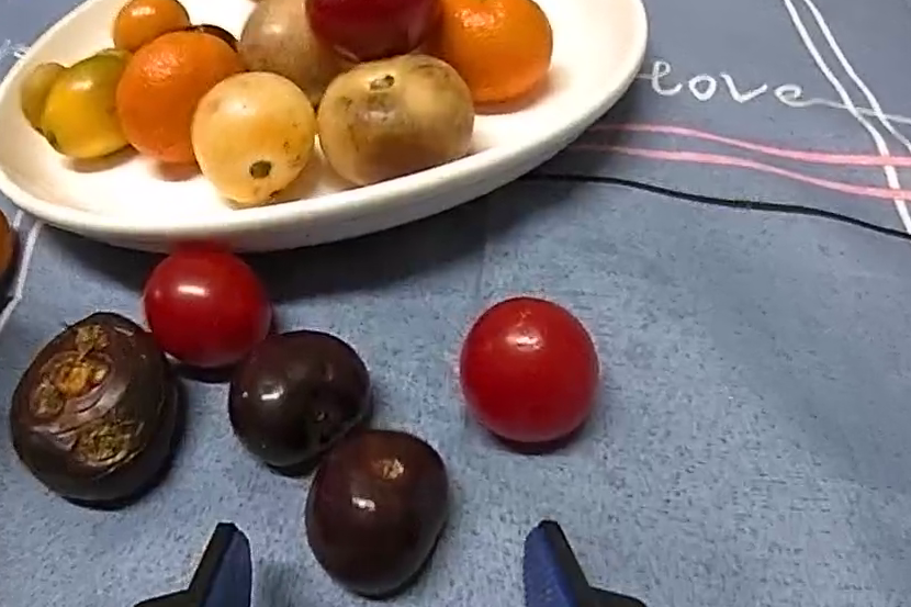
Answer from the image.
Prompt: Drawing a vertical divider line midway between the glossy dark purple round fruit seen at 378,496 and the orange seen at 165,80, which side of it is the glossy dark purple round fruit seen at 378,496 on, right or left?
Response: right

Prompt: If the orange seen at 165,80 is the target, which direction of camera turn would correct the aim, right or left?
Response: left

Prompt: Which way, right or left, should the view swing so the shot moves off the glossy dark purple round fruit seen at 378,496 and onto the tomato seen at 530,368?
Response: right

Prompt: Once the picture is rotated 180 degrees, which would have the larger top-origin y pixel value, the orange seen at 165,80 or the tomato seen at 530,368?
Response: the orange

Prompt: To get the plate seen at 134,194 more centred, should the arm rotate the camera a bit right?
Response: no

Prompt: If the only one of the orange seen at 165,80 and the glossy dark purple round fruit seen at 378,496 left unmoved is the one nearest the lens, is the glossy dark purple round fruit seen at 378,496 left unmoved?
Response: yes

